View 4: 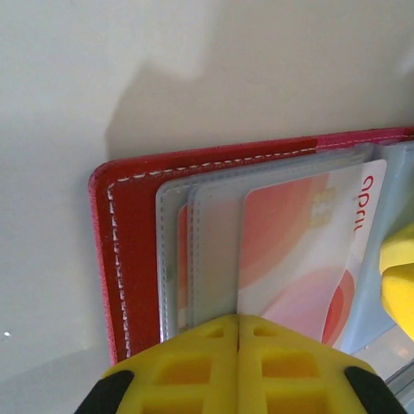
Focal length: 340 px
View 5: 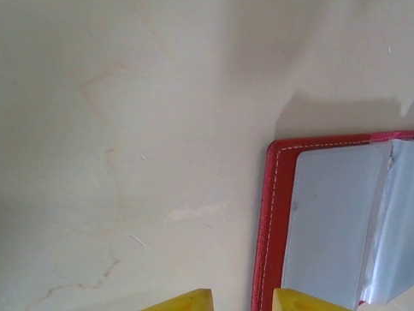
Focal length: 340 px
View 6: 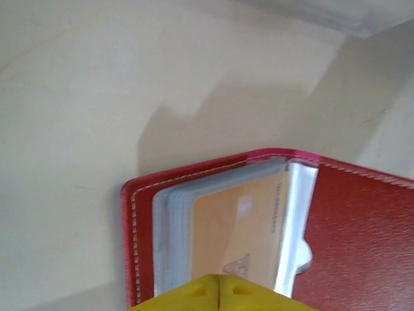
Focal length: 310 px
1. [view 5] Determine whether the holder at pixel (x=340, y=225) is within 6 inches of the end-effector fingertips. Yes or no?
yes
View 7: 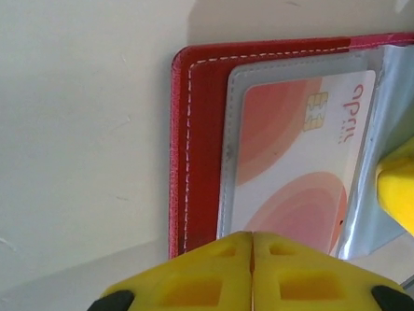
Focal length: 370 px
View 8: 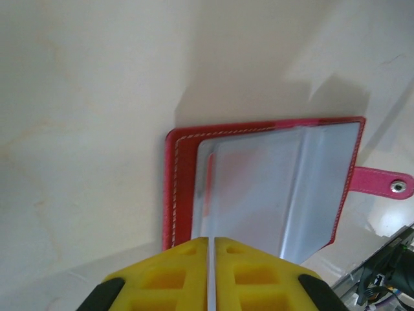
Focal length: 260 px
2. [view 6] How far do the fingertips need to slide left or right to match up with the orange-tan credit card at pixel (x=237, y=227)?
right by 0.3 inches
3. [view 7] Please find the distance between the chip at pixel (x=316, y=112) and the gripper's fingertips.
1.7 inches
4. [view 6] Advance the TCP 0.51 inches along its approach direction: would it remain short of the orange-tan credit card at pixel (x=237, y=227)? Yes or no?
yes
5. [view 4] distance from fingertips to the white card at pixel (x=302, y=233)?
1.3 inches
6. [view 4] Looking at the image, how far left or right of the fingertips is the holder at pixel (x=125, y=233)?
left by 0.9 inches
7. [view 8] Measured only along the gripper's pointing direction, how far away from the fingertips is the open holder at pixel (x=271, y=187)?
1.5 inches
